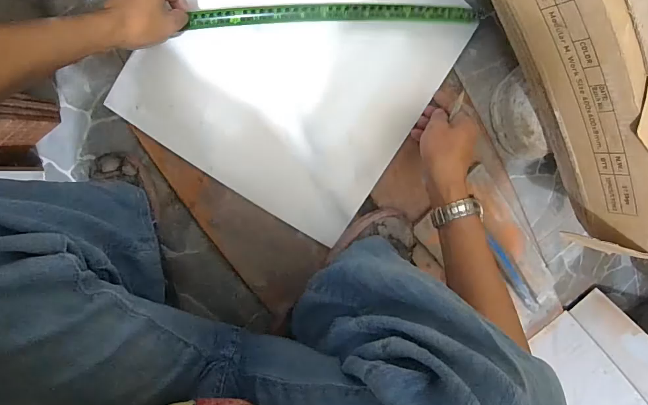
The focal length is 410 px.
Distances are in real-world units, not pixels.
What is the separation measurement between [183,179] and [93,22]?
0.924 ft

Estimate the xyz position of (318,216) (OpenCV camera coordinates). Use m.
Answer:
(-0.007, 0.020, 0.571)

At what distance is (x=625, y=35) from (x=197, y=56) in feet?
1.614

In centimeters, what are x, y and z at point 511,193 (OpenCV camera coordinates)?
(30.1, -0.9, 60.6)

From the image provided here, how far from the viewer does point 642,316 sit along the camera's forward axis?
790 millimetres

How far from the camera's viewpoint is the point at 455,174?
1.440ft

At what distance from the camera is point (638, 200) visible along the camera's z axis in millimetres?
356

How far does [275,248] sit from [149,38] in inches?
13.34

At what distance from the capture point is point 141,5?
1.110ft

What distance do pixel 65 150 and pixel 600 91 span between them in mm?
678

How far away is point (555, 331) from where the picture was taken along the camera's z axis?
66.2cm

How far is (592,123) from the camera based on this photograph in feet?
1.181

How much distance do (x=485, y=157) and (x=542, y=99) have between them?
0.171 m

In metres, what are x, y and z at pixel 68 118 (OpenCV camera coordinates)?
(-0.365, -0.111, 0.489)

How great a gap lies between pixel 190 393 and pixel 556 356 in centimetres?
62.5

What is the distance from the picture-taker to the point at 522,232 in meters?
0.619

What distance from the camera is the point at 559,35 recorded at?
0.330 meters

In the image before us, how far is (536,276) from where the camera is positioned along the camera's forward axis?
636 mm
